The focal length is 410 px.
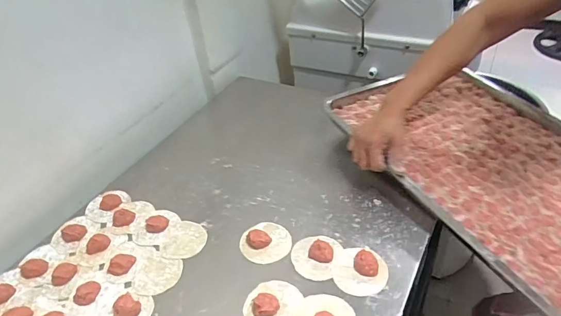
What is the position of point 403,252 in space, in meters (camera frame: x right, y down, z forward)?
(0.191, 0.147, 0.633)

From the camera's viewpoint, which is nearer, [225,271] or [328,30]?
[225,271]

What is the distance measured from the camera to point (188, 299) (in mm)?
605

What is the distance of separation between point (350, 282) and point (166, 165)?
1.468ft

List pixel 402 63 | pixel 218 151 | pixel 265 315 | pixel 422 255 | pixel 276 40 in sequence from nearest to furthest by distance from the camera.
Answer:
pixel 265 315 < pixel 422 255 < pixel 218 151 < pixel 402 63 < pixel 276 40

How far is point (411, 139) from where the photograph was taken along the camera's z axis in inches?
30.78

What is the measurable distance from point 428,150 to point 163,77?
61.3cm

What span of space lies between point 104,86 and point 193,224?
403mm

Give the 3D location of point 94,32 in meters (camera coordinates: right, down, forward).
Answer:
(-0.384, -0.260, 0.844)

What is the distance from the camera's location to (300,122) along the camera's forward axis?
0.94 meters

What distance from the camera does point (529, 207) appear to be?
65.7cm

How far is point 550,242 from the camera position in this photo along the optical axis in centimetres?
60.1

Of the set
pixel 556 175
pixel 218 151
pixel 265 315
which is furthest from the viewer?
pixel 218 151

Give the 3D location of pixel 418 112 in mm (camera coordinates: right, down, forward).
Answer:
(284, -94, 841)

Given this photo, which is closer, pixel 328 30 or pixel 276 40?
pixel 328 30

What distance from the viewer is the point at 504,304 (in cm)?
131.1

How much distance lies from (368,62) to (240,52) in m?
0.35

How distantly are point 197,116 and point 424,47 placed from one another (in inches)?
23.15

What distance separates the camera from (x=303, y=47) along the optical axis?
3.907 ft

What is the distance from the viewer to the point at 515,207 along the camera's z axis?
2.149 ft

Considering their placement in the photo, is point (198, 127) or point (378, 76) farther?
point (378, 76)

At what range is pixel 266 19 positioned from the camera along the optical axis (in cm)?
117.5

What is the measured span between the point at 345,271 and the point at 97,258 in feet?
1.33
